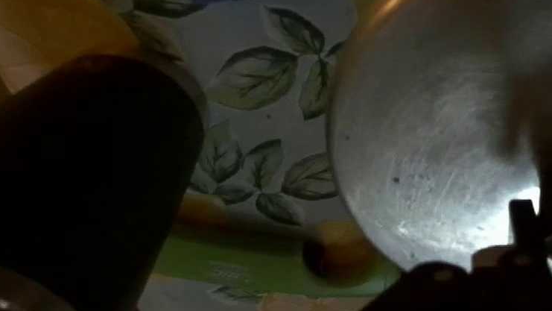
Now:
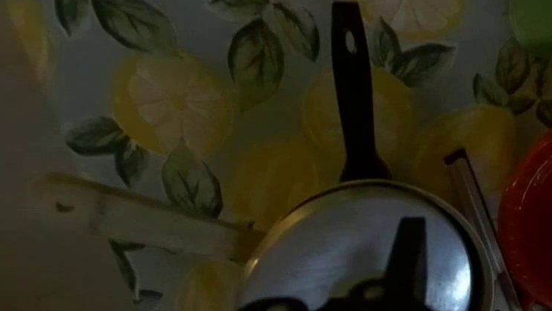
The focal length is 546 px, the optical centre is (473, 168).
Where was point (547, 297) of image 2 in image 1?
out of view
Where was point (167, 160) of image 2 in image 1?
out of view
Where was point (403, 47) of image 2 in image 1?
out of view
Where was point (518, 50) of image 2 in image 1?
out of view
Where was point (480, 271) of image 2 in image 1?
out of view
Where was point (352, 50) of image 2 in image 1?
out of view
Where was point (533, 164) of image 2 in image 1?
out of view
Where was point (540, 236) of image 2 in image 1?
out of view
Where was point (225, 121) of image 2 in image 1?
out of view
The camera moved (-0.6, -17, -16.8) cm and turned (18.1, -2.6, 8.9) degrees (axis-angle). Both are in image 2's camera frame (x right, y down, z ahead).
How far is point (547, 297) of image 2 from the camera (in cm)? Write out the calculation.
Same point in image 1: out of view, so can't triangulate
Depth: about 38.7 cm
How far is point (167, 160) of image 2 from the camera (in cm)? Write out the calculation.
Same point in image 1: out of view, so can't triangulate
Depth: about 37.8 cm
